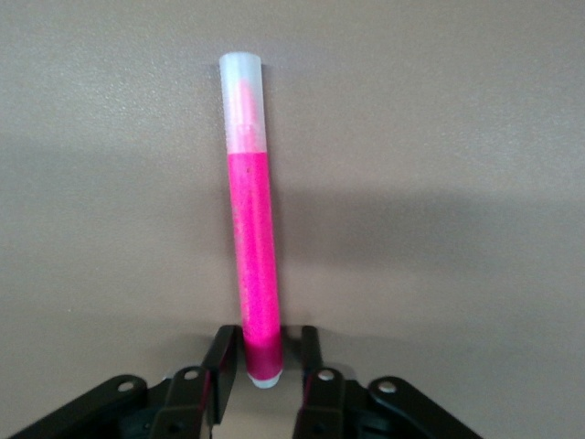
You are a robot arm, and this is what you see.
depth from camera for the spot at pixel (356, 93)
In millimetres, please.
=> around 140 millimetres
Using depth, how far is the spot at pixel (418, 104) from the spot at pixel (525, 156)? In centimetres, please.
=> around 5.0 centimetres
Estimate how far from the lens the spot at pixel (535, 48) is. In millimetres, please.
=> around 139 millimetres
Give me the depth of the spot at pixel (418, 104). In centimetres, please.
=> around 14.1 centimetres
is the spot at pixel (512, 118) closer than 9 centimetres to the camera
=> no
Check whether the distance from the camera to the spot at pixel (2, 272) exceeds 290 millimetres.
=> no
